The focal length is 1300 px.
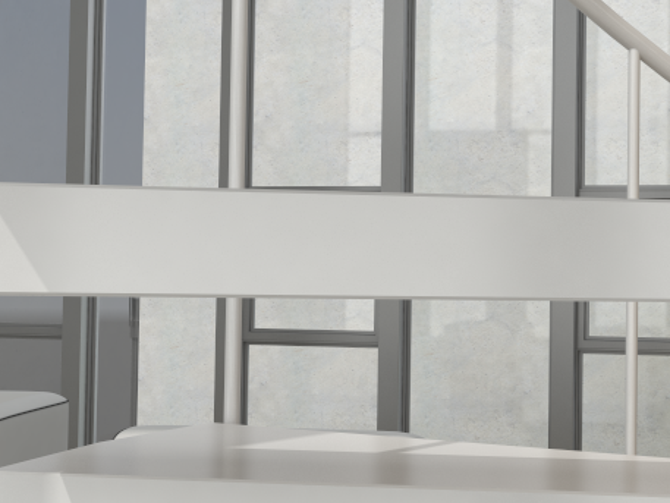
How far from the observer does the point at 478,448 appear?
1163mm

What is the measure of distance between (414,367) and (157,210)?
6.18m

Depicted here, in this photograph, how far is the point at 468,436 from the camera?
22.1 feet

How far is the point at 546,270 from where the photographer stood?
736mm

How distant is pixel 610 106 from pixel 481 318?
1.28 metres

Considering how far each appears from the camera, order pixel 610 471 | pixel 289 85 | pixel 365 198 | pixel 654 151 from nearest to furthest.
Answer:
pixel 365 198, pixel 610 471, pixel 654 151, pixel 289 85

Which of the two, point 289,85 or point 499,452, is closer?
point 499,452

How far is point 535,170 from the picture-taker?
21.8 ft

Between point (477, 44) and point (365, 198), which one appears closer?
point (365, 198)

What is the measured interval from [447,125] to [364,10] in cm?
78

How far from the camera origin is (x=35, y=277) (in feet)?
2.33

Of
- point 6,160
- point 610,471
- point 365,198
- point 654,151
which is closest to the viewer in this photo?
point 365,198

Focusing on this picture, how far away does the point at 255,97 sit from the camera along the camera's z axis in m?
7.17

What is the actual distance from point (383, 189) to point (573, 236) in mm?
6072

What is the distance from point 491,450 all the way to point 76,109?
21.4ft

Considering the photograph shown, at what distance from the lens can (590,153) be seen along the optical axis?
6556mm

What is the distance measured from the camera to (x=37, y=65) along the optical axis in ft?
25.0

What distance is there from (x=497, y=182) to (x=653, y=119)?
86cm

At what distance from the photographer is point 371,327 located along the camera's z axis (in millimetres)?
6923

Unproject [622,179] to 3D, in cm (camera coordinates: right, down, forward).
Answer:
(146, -36, 650)

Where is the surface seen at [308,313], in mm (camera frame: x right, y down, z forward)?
(-137, 330, 7046)

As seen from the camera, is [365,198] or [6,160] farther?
[6,160]

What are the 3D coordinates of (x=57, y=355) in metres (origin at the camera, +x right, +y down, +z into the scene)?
(-1.54, 0.58, 7.54)
